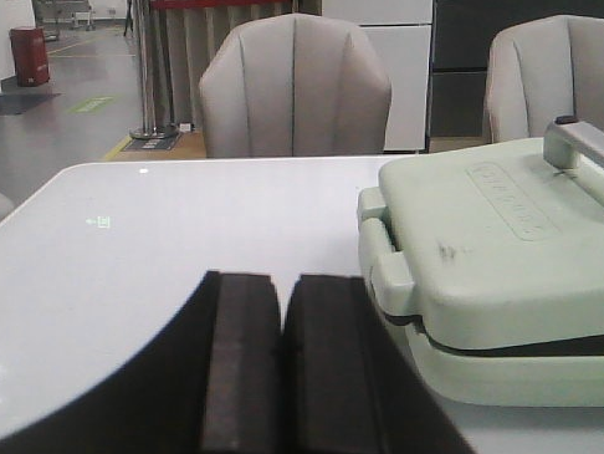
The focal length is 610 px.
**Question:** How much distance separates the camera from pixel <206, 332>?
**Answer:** The z-distance from the camera to pixel <206, 332> is 0.094m.

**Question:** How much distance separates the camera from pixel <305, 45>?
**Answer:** The z-distance from the camera to pixel <305, 45> is 1.578m.

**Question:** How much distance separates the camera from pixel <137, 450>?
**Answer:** The z-distance from the camera to pixel <137, 450> is 0.067m.

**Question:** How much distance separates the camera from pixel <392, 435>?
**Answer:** The z-distance from the camera to pixel <392, 435> is 0.076m.

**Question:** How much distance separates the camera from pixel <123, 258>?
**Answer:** The z-distance from the camera to pixel <123, 258> is 0.630m.

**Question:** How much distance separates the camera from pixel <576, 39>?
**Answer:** The z-distance from the camera to pixel <576, 39> is 1.357m.

